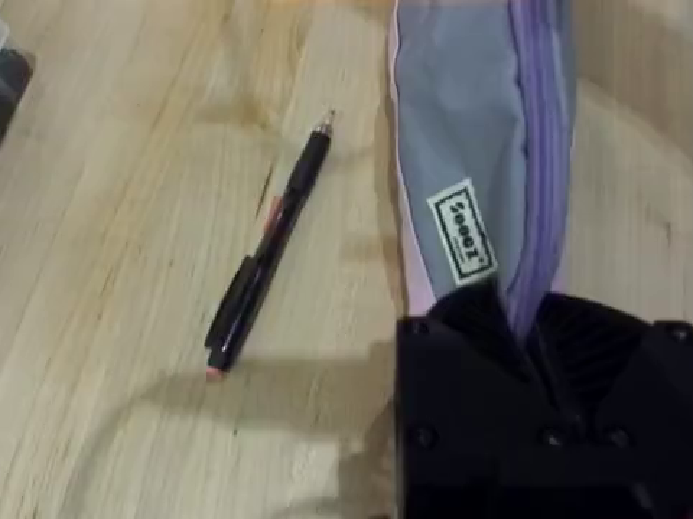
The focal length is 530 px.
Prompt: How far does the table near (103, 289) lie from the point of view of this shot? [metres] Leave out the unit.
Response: 0.257

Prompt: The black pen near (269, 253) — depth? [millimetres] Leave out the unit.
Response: 255

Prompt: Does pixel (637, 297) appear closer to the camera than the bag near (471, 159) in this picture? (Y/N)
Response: N

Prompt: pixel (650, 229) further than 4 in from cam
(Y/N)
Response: Y

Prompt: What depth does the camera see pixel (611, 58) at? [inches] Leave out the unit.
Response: 11.8

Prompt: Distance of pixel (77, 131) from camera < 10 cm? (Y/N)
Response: N

